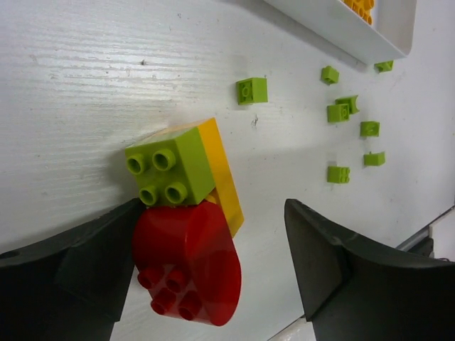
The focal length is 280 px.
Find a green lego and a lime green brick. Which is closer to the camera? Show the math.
Green lego: pixel (168, 163), depth: about 11.6 cm
Lime green brick: pixel (377, 159), depth: about 29.9 cm
Compare the depths: 11.6 < 29.9
Closer to the camera: green lego
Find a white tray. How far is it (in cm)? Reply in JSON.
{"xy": [379, 38], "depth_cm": 23.1}
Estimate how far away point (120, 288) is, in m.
0.117
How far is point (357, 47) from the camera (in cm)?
25.0
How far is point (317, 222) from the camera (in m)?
0.109
